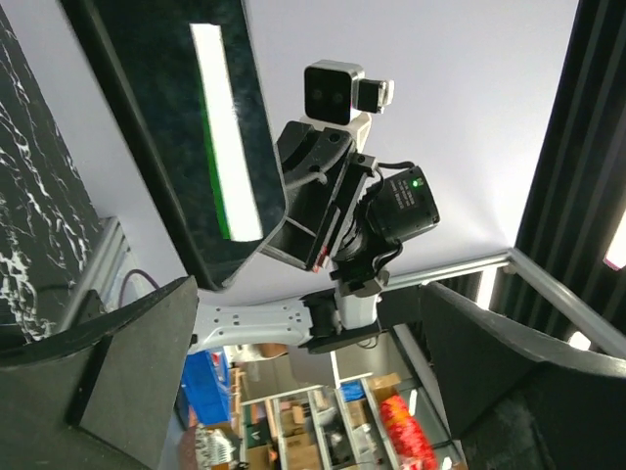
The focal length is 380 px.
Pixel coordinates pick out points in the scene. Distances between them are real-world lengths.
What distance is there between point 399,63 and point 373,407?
375.1 cm

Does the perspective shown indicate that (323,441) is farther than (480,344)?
Yes

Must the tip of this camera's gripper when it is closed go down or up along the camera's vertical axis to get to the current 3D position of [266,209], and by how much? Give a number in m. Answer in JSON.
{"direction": "up", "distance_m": 0.035}

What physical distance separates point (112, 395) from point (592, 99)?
2.452 m

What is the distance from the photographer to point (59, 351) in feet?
0.247

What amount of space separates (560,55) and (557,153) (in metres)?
1.727

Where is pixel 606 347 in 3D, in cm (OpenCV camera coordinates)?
(57.2, 21.2, 73.7)

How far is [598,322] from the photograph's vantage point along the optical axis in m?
0.770

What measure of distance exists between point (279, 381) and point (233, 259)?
416.1 cm

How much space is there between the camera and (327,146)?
25.9 cm

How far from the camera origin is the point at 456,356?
11.2 cm

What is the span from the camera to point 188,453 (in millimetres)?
782

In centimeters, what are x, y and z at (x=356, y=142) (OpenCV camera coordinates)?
(3.2, -7.3, 29.0)

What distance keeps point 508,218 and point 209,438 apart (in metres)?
0.893

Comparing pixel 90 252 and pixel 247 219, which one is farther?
pixel 90 252

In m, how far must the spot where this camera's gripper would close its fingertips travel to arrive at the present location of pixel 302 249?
0.109

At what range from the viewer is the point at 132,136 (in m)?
0.126

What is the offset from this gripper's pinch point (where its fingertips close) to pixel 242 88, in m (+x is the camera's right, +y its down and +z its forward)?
(-0.028, -0.082, 0.010)

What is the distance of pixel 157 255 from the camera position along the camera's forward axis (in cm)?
82.3

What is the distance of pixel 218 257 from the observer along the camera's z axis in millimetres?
173

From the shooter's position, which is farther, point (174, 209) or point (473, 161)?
point (473, 161)

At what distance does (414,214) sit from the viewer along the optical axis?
0.332m

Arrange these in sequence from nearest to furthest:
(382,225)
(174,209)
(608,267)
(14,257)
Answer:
1. (174,209)
2. (382,225)
3. (14,257)
4. (608,267)

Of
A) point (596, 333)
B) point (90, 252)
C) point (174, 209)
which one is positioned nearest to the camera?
point (174, 209)

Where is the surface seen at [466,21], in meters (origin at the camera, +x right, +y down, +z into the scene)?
(0.275, -0.394, 0.684)

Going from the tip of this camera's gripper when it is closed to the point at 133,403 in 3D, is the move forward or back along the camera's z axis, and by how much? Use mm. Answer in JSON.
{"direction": "back", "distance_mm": 54}

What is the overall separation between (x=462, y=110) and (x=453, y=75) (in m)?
0.075
